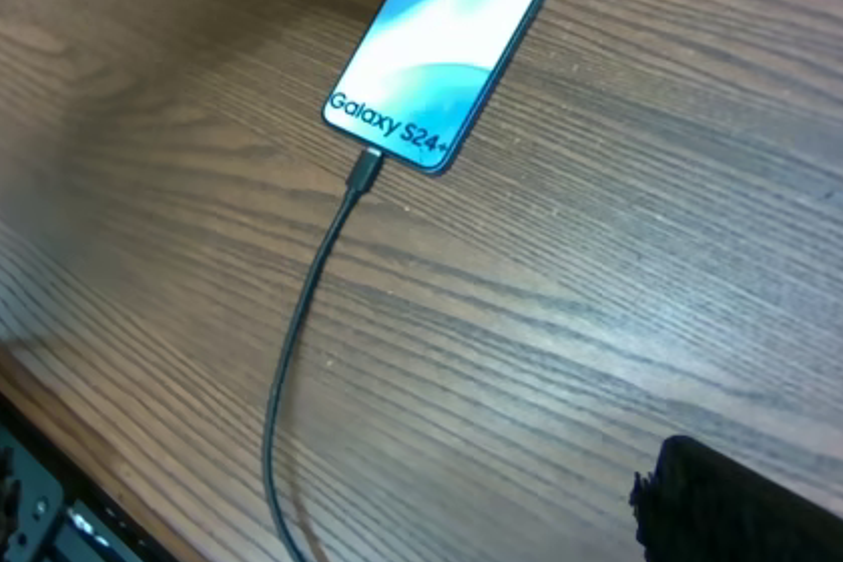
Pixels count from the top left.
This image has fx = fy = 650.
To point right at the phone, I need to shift 5 cm right and 2 cm up.
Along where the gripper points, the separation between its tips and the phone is 26 cm.
